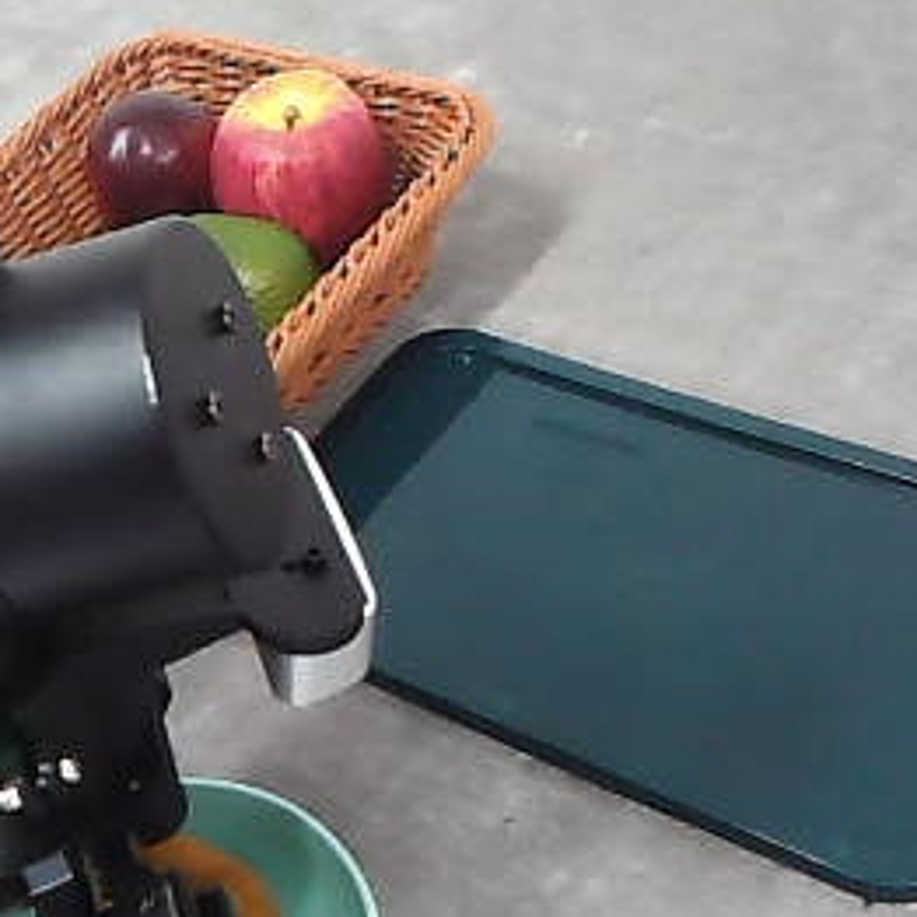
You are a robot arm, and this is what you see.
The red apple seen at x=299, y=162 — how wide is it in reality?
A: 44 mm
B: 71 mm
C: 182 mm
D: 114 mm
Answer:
B
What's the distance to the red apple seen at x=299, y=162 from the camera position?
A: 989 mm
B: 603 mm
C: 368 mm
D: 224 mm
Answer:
B
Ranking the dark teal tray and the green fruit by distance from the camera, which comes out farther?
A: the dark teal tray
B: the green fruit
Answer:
B
